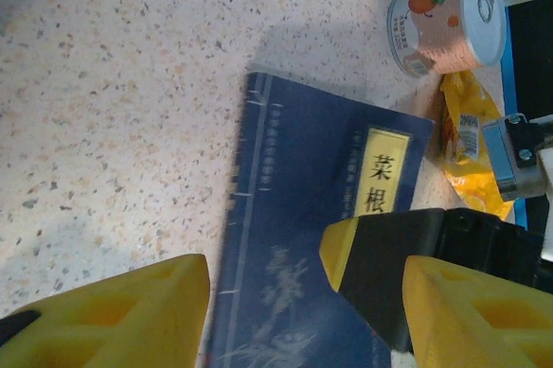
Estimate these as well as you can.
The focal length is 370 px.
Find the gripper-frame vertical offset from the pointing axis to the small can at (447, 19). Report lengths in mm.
Go 31 mm up.
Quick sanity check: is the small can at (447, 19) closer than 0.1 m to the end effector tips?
no
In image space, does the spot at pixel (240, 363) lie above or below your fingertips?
In the shot, the spot at pixel (240, 363) is below the fingertips.
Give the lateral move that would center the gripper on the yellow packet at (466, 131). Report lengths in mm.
About 127 mm to the right, I think.
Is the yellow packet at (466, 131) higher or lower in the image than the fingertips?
The yellow packet at (466, 131) is higher in the image.
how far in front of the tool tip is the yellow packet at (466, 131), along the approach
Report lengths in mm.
It's 199 mm.
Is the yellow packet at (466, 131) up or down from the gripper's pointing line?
It's down.
